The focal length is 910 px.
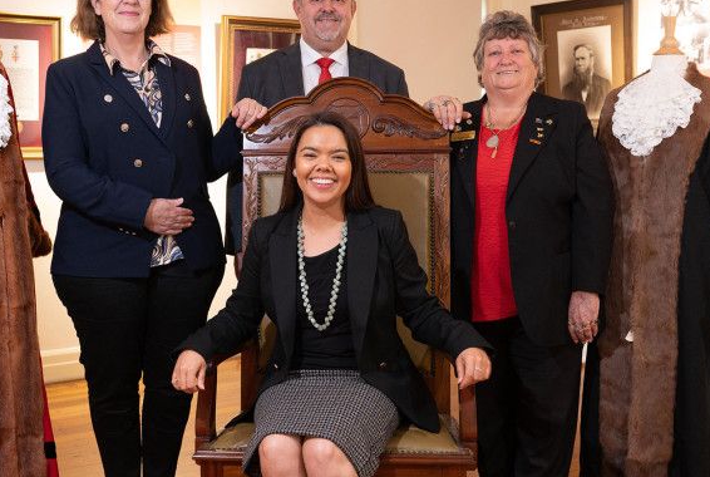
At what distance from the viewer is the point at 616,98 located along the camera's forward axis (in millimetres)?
2806

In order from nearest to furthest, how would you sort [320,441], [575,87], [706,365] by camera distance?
1. [320,441]
2. [706,365]
3. [575,87]

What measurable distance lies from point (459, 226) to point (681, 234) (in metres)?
0.64

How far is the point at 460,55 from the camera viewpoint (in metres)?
6.39

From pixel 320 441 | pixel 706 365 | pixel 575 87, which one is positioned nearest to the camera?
pixel 320 441

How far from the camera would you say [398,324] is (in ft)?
9.14

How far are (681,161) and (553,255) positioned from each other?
0.45 metres

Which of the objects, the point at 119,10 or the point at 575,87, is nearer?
the point at 119,10

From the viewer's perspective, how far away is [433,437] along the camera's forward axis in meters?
2.42

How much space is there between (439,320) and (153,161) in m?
0.93

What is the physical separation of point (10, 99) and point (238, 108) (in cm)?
67

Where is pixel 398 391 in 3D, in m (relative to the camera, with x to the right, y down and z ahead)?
(0.12, 0.41, 2.45)

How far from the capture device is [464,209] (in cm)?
276

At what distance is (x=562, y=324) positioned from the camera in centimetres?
272

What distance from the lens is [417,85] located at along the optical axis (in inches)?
244

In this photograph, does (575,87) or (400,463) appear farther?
(575,87)

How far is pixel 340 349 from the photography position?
247 centimetres

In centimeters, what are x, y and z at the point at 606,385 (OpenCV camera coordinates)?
(78, 45, 283)

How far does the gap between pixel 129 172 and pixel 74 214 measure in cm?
20

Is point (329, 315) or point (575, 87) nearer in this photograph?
point (329, 315)

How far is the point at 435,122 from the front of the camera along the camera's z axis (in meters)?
2.76

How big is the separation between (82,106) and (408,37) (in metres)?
3.86

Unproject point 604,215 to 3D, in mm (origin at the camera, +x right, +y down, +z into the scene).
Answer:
(721, -67, 2653)
